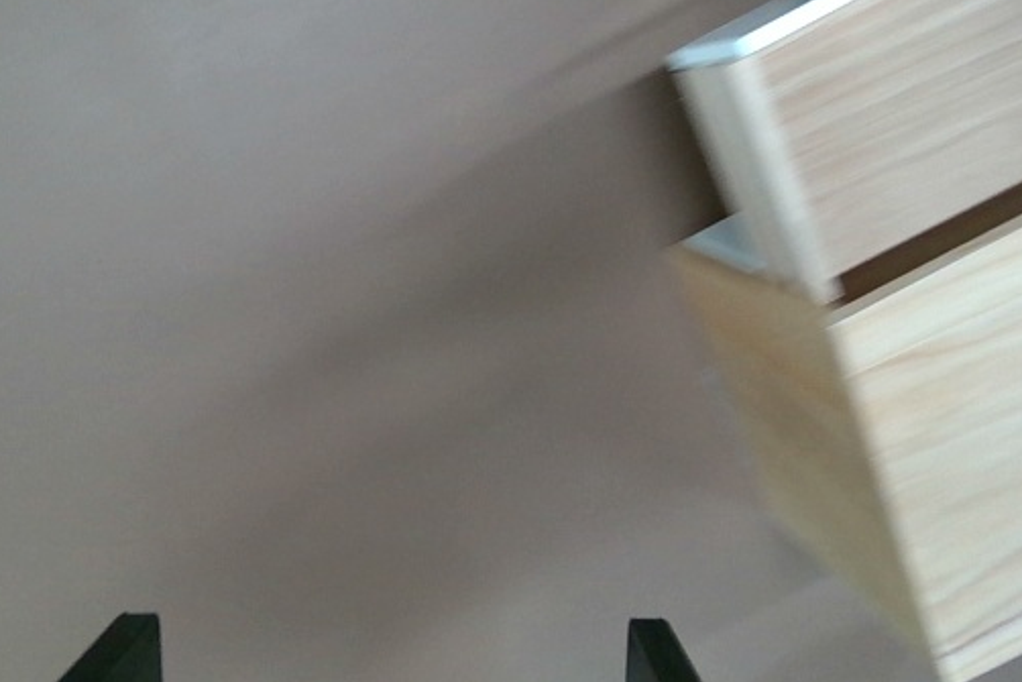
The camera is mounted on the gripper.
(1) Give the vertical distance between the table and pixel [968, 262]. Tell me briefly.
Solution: Relative to the table, the height of pixel [968, 262] is 205 millimeters.
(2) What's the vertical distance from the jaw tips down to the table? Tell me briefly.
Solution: The fingertips are 397 millimeters off the table.
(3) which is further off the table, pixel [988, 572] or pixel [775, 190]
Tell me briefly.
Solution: Of pixel [988, 572] and pixel [775, 190], pixel [988, 572] is higher.
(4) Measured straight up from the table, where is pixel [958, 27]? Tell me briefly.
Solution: Measured up from the table, pixel [958, 27] is at 165 millimeters.
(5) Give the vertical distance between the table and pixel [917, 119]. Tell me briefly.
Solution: Pixel [917, 119] is 164 millimeters above the table.
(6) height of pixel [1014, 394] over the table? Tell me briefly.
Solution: Measured up from the table, pixel [1014, 394] is at 207 millimeters.
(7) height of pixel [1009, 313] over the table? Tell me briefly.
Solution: Pixel [1009, 313] is 207 millimeters above the table.
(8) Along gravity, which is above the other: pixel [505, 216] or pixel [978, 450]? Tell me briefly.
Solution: The one that's higher is pixel [978, 450].
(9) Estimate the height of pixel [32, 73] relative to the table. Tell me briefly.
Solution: Pixel [32, 73] is 0 millimeters above the table.
